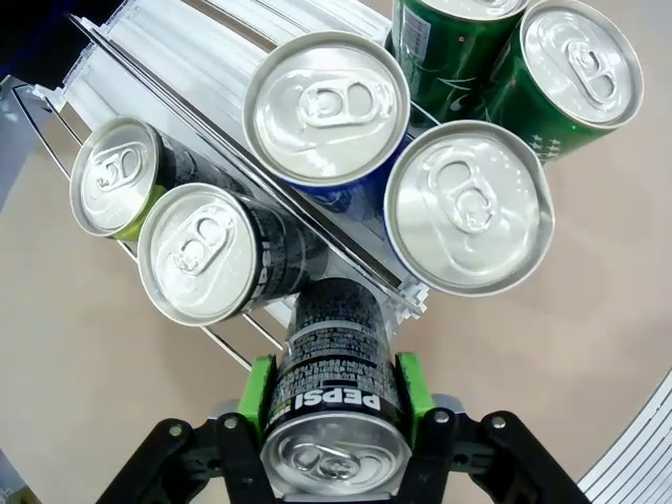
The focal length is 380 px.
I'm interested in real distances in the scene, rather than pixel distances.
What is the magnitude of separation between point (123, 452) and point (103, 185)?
10.89 inches

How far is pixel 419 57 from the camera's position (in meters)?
0.138

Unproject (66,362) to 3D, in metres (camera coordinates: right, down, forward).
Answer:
(-0.258, 0.103, 0.284)

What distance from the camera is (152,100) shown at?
0.261m

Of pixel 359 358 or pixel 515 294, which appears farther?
pixel 515 294

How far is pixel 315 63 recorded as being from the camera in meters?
0.109

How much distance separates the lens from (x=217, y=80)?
0.254 metres

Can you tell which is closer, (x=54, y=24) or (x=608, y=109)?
(x=608, y=109)

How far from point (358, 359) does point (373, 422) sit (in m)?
0.029

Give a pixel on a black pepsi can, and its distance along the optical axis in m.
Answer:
(333,342), 0.133 m

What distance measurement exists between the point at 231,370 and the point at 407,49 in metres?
0.237

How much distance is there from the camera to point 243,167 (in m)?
0.254

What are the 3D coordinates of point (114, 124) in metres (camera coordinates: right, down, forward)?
(-0.094, -0.055, 0.133)

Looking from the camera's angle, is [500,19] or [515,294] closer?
[500,19]

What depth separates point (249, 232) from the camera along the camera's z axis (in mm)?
128

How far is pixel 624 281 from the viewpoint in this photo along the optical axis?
22.8cm

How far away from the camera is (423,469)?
0.268 feet

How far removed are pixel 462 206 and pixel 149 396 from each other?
28.8 centimetres
